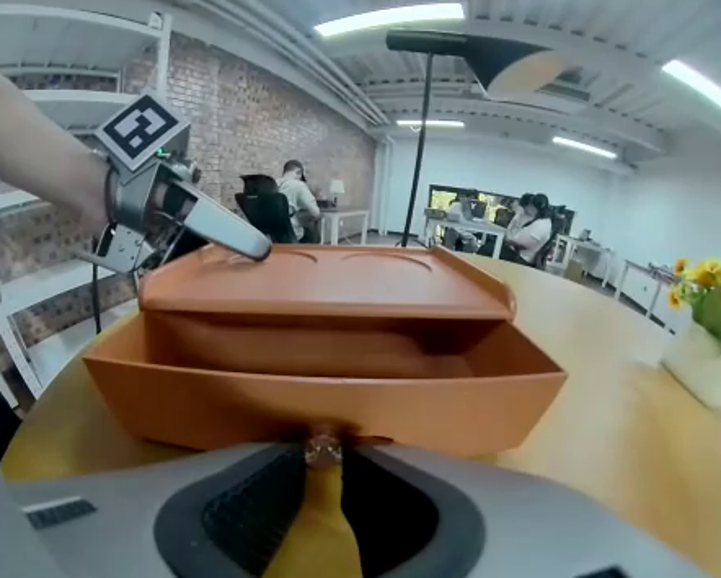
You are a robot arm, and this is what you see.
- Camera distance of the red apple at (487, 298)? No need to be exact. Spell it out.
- red apple not found
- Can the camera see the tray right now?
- yes
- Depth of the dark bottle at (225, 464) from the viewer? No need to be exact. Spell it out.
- dark bottle not found
